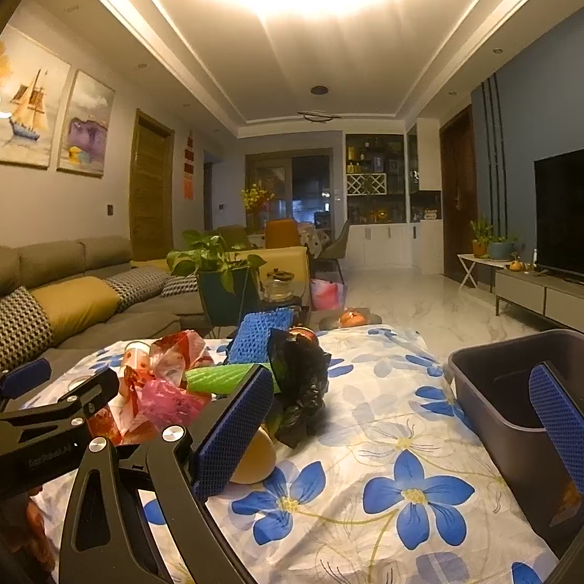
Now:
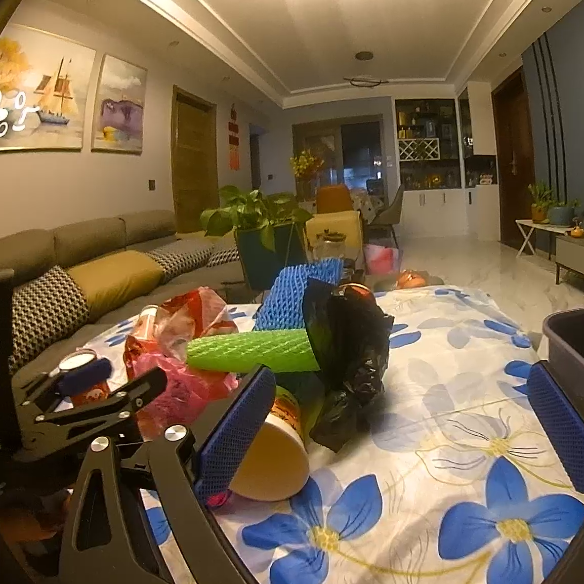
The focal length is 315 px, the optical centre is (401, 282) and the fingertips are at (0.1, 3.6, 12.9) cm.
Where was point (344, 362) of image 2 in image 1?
[296, 386]
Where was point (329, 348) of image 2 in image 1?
[286, 377]
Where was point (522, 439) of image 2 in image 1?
[422, 439]
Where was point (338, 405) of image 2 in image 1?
[293, 415]
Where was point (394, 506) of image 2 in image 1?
[333, 479]
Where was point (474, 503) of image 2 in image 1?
[386, 478]
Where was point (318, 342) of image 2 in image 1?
[278, 372]
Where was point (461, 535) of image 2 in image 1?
[377, 497]
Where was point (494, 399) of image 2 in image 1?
[404, 412]
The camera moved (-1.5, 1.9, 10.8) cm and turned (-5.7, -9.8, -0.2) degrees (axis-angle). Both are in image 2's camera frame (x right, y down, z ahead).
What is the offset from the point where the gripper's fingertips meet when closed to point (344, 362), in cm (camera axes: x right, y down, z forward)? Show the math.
Same point in image 1: (296, 386)
Lens distortion: too large to triangulate
Depth by eye ≈ 24.2 cm
Right of the camera ≈ -4.5 cm
Down from the camera ≈ 6.3 cm
From the fingertips = (right, down, depth) - fingertips = (-4.5, 6.3, 24.2) - (0.1, 3.6, 12.9) = (-4.6, 2.7, 11.3) cm
Would the fingertips close on that exact spot? no
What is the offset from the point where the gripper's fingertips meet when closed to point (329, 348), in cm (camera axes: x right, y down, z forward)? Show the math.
Same point in image 1: (286, 377)
Lens distortion: too large to triangulate
Depth by eye ≈ 23.1 cm
Right of the camera ≈ -5.5 cm
Down from the camera ≈ 5.0 cm
From the fingertips = (right, down, depth) - fingertips = (-5.5, 5.0, 23.1) - (0.1, 3.6, 12.9) = (-5.6, 1.4, 10.2) cm
Would the fingertips close on that exact spot? no
